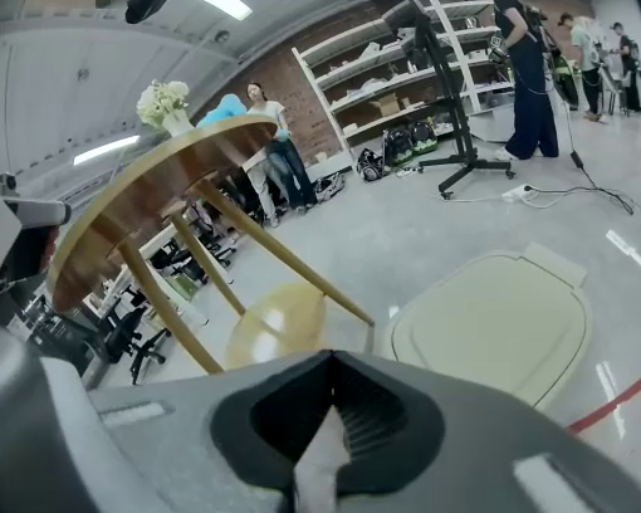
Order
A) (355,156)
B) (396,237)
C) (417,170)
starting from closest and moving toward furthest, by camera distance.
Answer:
1. (396,237)
2. (417,170)
3. (355,156)

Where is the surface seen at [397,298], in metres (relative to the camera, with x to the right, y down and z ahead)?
(0.324, 0.178, 0.753)

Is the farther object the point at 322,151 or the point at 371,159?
the point at 322,151

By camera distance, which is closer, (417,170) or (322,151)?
(417,170)

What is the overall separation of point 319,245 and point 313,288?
893 mm

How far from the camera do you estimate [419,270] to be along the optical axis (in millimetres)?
800

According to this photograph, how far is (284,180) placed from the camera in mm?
2370

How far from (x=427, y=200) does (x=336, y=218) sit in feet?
2.708

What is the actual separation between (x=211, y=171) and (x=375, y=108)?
10.285ft

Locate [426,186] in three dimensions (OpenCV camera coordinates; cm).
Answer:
(86.0, -57.5, 137.4)

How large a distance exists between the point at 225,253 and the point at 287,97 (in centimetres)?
271.5

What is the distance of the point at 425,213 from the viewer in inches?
43.91

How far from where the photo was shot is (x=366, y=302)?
827 mm

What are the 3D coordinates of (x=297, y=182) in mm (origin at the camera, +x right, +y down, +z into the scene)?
(-310, -963, 2405)

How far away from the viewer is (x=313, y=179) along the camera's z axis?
11.172ft

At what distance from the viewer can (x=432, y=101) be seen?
36.25 inches

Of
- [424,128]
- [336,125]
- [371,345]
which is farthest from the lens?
[336,125]

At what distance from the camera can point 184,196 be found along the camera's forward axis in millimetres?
351

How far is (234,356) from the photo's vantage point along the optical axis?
554 millimetres

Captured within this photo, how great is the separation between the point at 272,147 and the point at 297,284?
2.102 metres

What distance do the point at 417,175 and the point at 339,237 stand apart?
104.4 cm

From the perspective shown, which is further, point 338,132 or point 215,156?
point 338,132

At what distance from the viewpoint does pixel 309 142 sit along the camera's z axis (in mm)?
3044
